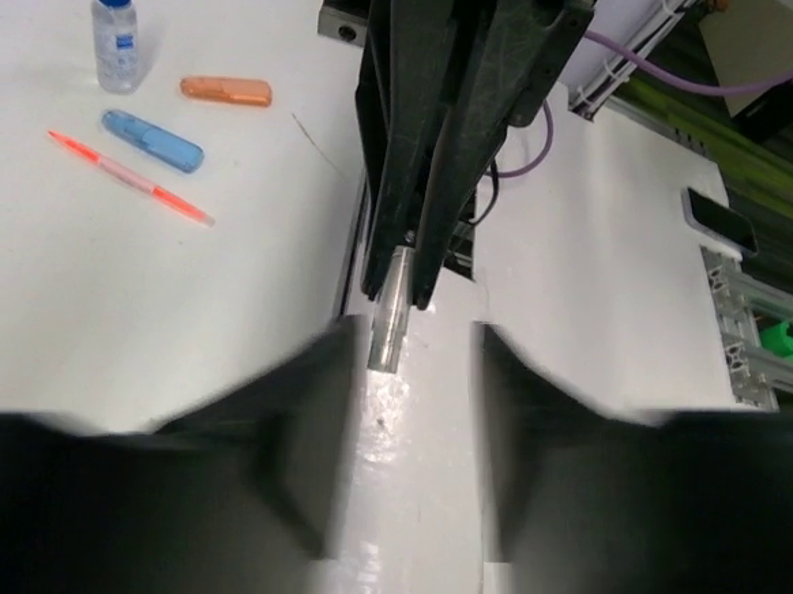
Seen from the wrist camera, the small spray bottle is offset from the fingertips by 25.9 cm to the left.
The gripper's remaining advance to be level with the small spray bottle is 33.6 cm.
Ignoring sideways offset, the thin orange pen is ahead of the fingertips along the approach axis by 26.3 cm.
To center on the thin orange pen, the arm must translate left.
